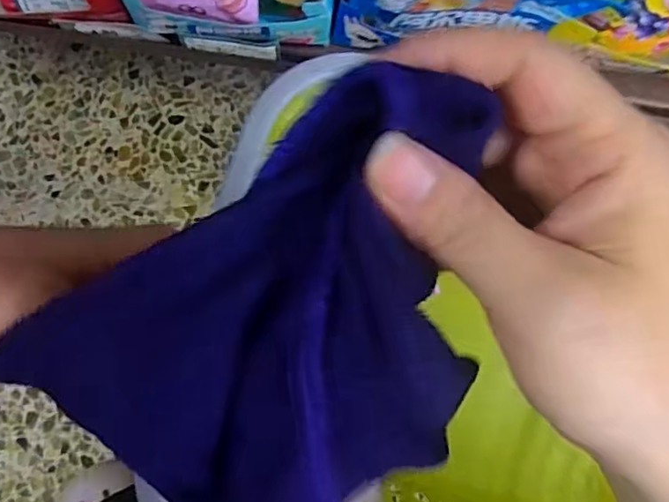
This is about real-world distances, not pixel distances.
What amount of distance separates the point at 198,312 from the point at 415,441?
61 mm

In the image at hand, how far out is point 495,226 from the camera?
13.2 cm

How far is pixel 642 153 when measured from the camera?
0.130m

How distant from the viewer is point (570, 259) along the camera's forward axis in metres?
0.129

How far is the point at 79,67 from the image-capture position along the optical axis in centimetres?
51.9

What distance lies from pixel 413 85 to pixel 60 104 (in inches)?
19.18

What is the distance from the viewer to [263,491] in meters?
0.139

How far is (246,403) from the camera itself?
0.457 feet

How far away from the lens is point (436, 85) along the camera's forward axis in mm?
122

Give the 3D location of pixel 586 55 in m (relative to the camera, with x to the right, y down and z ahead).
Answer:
(0.151, -0.118, 0.363)

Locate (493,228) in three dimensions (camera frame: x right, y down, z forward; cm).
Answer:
(3.5, -0.5, 13.2)

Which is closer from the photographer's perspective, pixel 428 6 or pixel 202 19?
pixel 428 6

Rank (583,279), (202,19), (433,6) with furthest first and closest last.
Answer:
(202,19) > (433,6) > (583,279)

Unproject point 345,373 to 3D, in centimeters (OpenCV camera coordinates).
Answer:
(0.2, 2.7, 13.0)

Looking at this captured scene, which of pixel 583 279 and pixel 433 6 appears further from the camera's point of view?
pixel 433 6

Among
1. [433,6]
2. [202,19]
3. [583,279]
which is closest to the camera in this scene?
[583,279]

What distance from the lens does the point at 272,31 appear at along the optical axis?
34.6 cm

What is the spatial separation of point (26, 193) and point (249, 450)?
1.507 feet

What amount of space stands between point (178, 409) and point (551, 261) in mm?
92

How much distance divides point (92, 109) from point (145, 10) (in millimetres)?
200

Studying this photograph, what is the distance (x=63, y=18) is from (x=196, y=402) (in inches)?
12.43

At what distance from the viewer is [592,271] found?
0.128 metres

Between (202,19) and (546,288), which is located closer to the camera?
(546,288)
